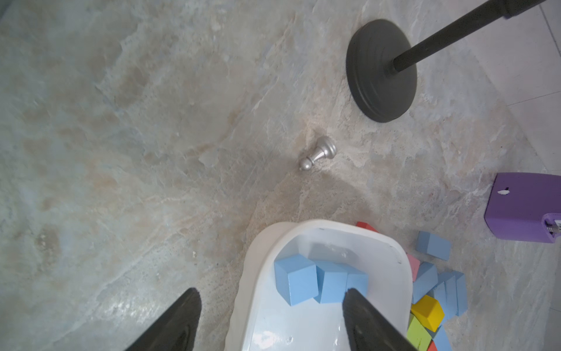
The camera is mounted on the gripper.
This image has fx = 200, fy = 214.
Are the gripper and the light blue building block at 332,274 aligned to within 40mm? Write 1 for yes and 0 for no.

0

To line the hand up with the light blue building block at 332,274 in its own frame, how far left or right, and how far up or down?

Right: 6cm, down: 7cm.

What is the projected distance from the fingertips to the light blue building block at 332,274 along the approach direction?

7cm.

